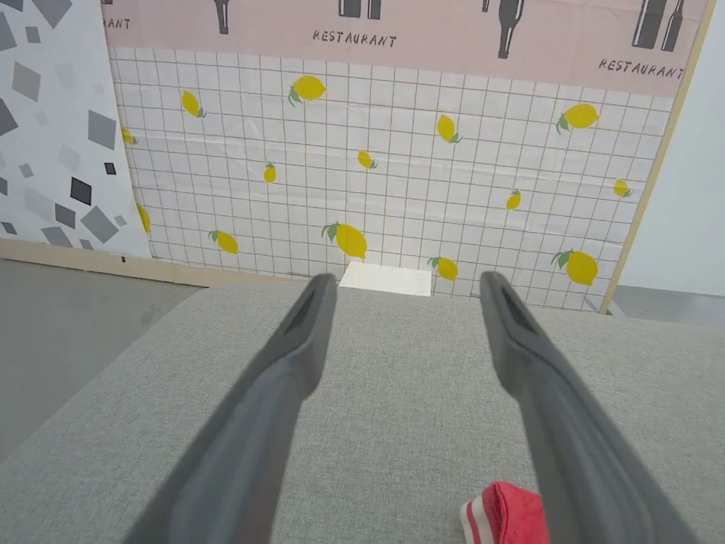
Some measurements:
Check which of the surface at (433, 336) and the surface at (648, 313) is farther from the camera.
the surface at (648, 313)
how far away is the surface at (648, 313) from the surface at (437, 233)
~26.7 inches
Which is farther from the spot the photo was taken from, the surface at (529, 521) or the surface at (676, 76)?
the surface at (676, 76)
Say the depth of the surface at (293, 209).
~37.4 inches
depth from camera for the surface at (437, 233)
~35.9 inches
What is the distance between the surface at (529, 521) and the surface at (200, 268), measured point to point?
~41.7 inches
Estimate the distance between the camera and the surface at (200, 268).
~42.9 inches
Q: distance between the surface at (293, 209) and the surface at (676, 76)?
~35.1 inches
